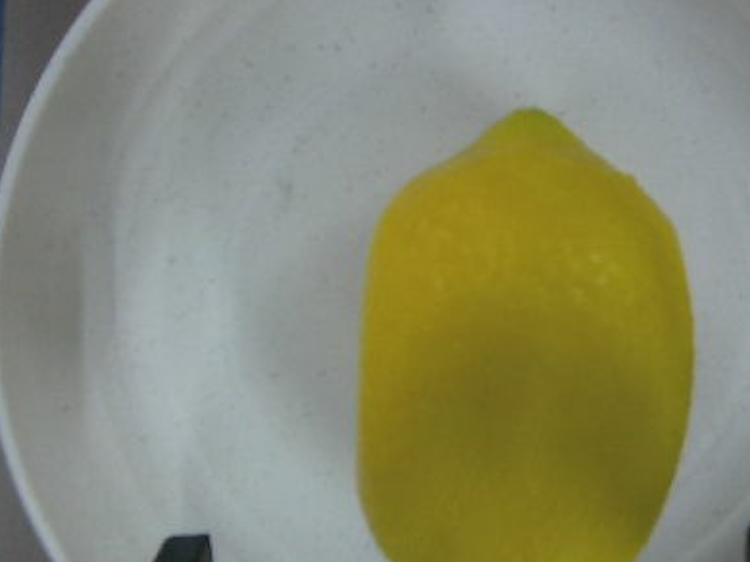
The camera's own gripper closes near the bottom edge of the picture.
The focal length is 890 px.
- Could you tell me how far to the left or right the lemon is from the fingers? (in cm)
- Right by 0.7 cm
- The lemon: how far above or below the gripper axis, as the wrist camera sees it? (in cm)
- Up by 4.5 cm
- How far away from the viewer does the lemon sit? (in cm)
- 13.8 cm
